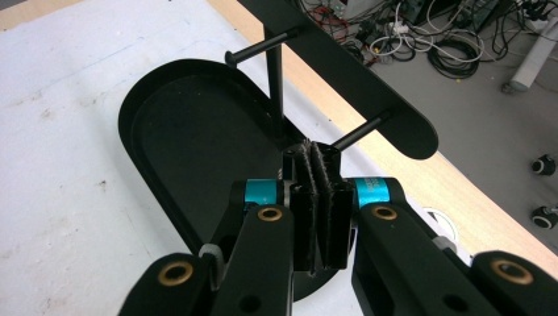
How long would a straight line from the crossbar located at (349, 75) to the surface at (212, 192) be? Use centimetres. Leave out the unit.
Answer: 20.7
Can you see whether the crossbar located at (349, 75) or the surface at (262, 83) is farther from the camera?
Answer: surface at (262, 83)
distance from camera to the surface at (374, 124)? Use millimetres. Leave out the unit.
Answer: 124
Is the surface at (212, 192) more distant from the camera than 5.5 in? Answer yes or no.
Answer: yes
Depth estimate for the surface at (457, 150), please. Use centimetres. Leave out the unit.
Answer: 114.2
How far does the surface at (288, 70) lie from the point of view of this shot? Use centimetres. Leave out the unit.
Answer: 38.1
